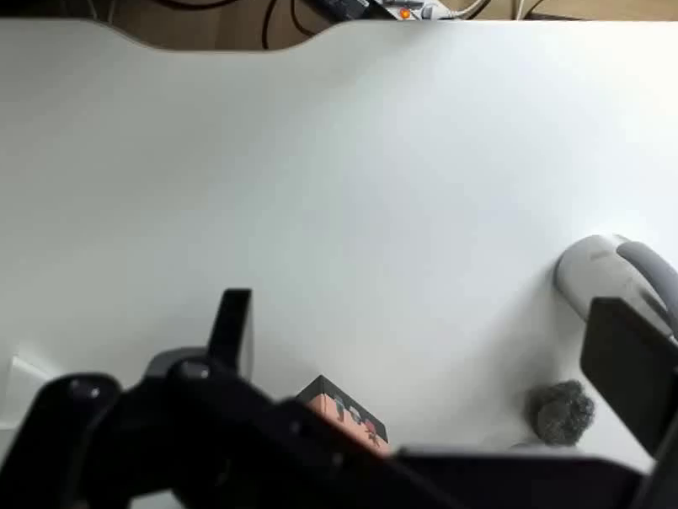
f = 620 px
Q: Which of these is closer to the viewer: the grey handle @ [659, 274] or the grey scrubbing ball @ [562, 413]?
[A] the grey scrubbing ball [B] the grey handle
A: B
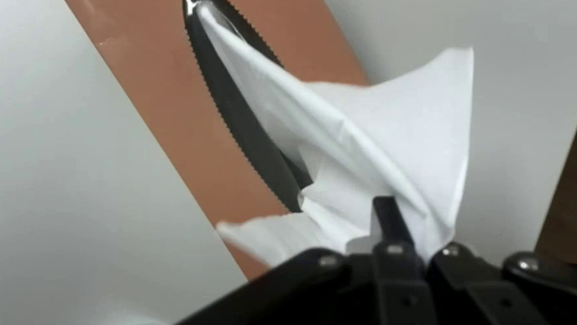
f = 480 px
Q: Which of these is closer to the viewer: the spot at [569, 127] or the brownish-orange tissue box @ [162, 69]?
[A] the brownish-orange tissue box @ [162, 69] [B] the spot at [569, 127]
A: A
